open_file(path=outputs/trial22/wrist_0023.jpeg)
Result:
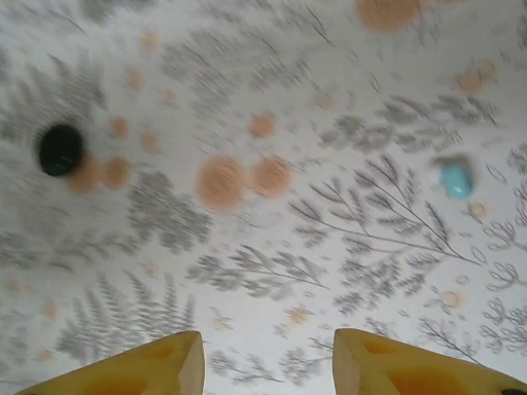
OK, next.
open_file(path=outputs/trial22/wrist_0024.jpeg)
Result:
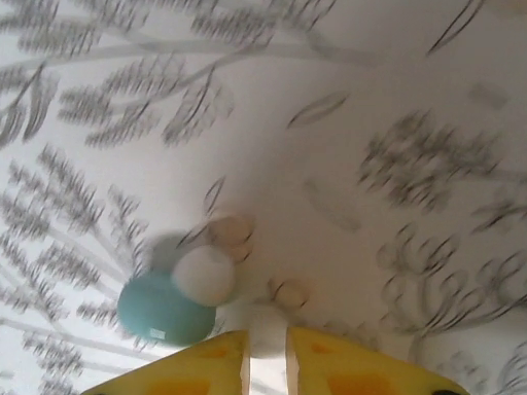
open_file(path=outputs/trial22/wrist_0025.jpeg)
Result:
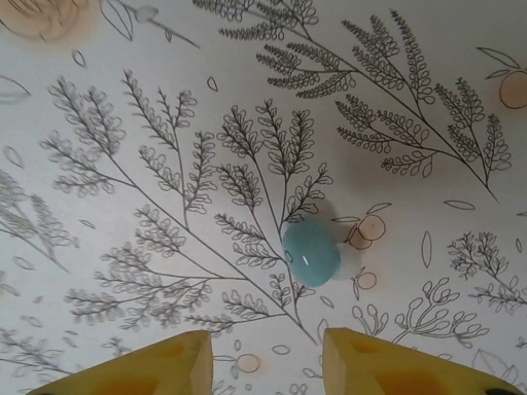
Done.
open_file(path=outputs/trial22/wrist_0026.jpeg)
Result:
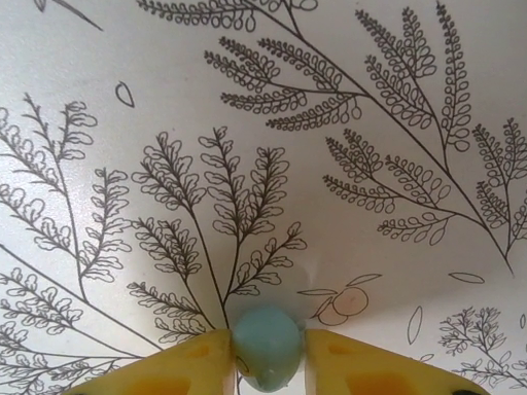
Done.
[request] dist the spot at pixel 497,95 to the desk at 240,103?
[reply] About 4.9 centimeters apart.
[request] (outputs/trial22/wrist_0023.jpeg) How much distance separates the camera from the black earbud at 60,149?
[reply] The camera is 35.3 centimeters from the black earbud at 60,149.
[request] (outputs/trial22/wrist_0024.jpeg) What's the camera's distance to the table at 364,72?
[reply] 6.9 centimeters.
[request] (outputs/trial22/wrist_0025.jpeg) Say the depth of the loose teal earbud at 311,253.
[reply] 12.4 centimeters.
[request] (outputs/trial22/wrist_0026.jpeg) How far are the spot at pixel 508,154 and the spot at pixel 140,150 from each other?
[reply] I get 7.4 centimeters.
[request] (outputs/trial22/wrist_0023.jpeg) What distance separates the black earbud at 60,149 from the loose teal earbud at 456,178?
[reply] About 31.6 centimeters, straight-line.
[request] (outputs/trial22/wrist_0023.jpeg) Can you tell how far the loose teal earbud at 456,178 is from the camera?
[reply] About 22.7 centimeters from the camera.
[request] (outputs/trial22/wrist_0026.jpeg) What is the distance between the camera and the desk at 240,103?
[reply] I'd say 7.0 centimeters.
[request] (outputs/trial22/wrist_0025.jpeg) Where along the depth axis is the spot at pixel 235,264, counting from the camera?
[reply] That's 13.7 centimeters.
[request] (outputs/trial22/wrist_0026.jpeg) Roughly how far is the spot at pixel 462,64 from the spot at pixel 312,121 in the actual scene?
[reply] Just about 2.9 centimeters.
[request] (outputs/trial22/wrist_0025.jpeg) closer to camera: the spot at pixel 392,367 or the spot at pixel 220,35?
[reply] The spot at pixel 392,367, by the look of it.
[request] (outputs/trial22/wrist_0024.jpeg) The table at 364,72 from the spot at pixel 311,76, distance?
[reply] They're about 0.9 centimeters apart.
